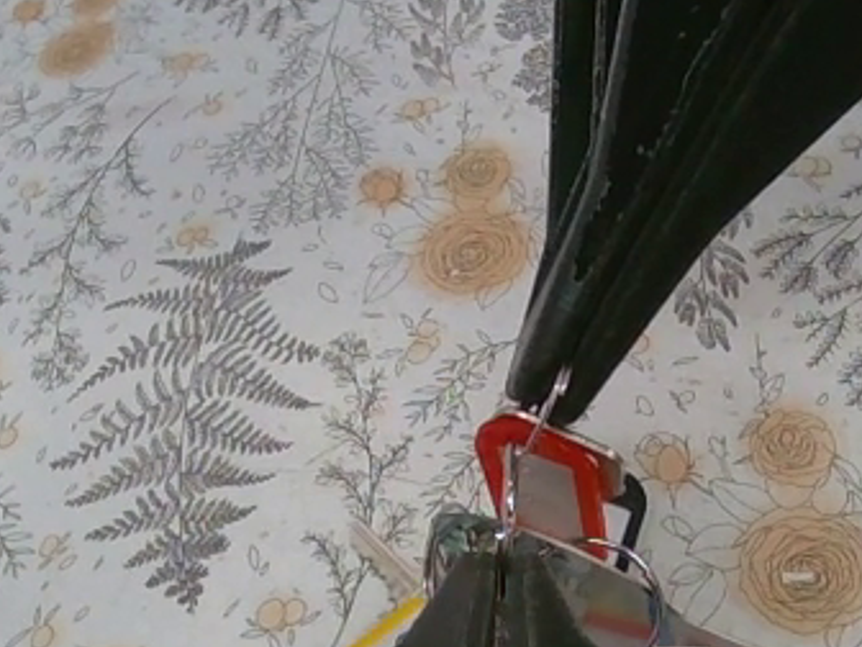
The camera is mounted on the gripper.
Q1. How far ahead of your fingertips is the red-tagged key seen at [570, 473], counting only the way the gripper faces? Measure in cm. Format: JSON
A1. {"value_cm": 2.0}

Q2. Where's the red-tagged key seen at [570, 473] relative to the claw, left or right? Format: JSON
A2. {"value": "right"}

